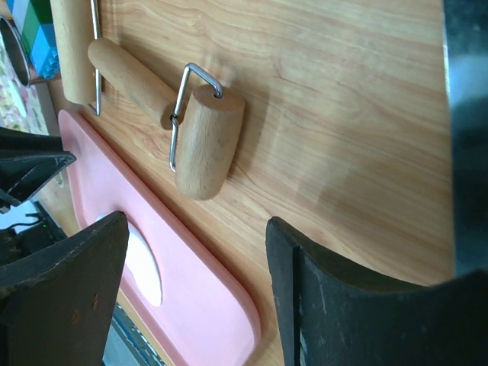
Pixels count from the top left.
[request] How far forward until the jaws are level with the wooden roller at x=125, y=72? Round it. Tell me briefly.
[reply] Estimated 4 inches.
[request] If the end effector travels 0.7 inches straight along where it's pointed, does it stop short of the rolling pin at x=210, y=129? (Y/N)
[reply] Y
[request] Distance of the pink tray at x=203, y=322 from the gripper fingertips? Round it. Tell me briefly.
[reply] About 7 inches from the pink tray at x=203, y=322.
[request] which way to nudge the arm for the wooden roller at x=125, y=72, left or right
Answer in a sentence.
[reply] That's left.
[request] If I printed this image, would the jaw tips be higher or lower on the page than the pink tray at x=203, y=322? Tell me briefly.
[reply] In the image, the jaw tips appear higher than the pink tray at x=203, y=322.
